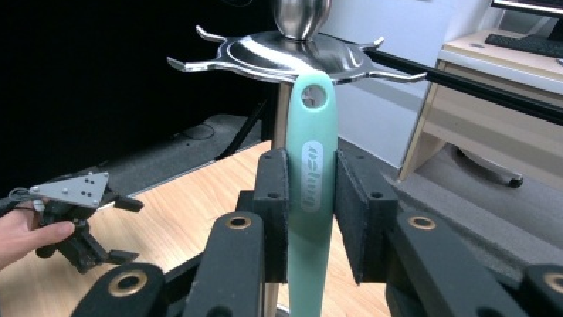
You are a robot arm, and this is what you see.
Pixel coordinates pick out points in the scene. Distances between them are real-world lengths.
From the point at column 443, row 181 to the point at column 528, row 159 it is 0.51 metres.
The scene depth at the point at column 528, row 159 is 1.22 metres.
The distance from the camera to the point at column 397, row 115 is 1.54 metres.
